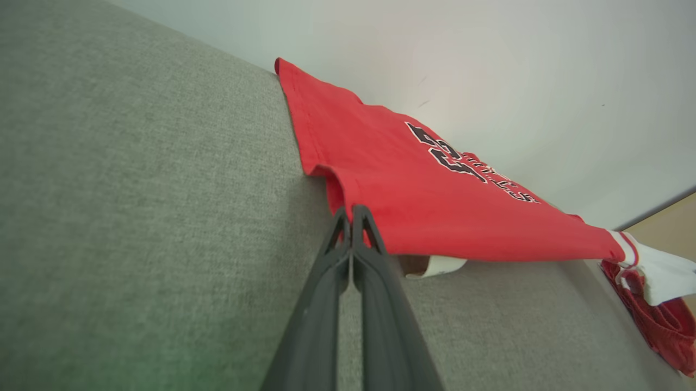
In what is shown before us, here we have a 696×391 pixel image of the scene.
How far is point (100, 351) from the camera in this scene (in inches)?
2.65

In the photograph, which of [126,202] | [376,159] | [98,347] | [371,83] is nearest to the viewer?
[98,347]

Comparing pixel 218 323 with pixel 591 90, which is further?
pixel 591 90

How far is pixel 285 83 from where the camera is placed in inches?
8.78

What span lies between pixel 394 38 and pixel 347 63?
7.3cm

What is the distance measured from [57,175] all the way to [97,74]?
65 millimetres

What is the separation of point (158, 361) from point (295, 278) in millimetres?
52

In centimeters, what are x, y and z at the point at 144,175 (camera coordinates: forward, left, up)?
(10.3, 7.8, 0.6)

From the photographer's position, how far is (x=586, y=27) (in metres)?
0.39

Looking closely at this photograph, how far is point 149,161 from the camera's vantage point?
0.352ft

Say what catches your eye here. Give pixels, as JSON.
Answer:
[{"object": "red garment", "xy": [435, 206]}]

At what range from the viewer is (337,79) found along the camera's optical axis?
398 millimetres

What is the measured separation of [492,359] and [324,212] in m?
0.12

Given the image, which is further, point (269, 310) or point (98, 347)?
point (269, 310)

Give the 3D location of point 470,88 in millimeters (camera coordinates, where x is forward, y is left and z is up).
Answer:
(445, -213, 172)

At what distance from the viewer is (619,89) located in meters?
0.48

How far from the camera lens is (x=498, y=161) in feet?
1.94

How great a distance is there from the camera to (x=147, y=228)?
0.09 meters
